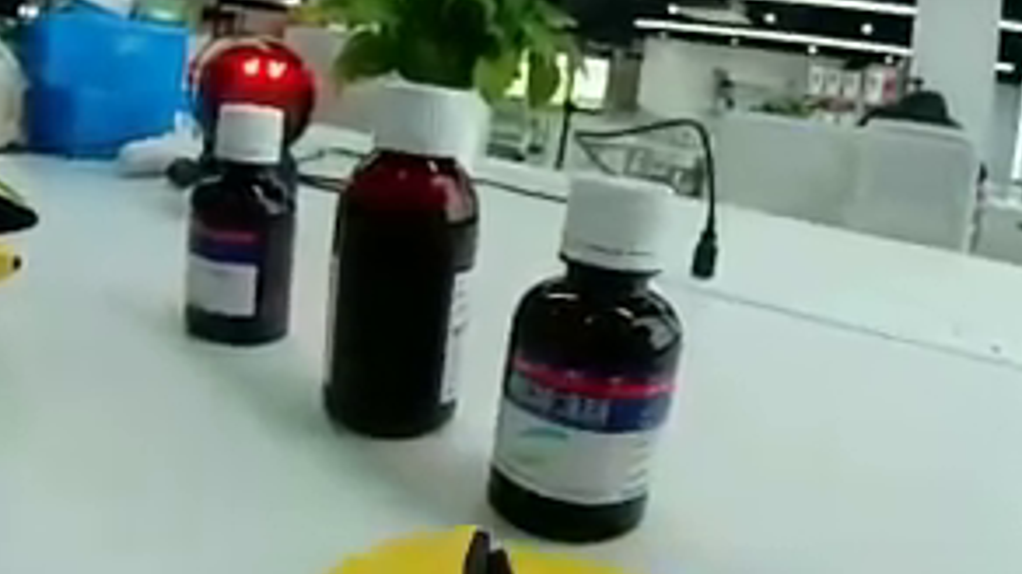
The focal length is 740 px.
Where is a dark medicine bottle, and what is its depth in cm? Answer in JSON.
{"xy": [596, 344], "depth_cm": 17.9}
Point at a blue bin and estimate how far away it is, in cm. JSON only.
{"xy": [106, 71], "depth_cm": 68.1}
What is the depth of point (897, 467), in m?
0.244
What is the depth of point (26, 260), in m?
0.347
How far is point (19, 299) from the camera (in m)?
0.288
